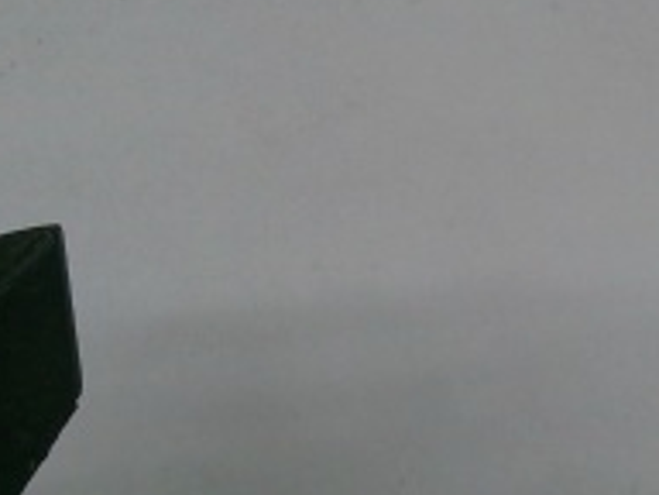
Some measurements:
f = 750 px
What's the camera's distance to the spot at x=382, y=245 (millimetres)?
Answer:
around 181 millimetres
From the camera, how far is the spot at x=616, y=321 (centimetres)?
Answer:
around 17.3 centimetres
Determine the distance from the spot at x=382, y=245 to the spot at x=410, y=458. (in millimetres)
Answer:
around 53 millimetres
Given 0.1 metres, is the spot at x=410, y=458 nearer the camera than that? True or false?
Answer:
false
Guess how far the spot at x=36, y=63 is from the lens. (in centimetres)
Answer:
around 20.7 centimetres
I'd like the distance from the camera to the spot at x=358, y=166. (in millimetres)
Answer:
around 195 millimetres
